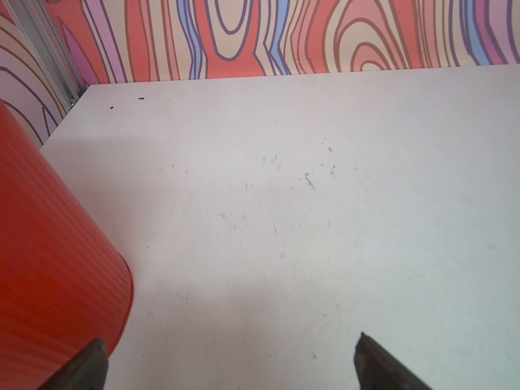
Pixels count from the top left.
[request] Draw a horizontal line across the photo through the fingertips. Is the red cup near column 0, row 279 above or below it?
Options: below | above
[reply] above
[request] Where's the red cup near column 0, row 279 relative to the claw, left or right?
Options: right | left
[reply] left
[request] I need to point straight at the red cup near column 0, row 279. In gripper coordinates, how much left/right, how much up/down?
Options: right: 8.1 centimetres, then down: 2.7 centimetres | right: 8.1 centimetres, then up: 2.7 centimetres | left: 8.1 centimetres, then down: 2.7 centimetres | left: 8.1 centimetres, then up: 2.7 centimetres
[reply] left: 8.1 centimetres, then up: 2.7 centimetres
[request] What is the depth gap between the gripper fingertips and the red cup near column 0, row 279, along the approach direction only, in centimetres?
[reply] 0.8 centimetres
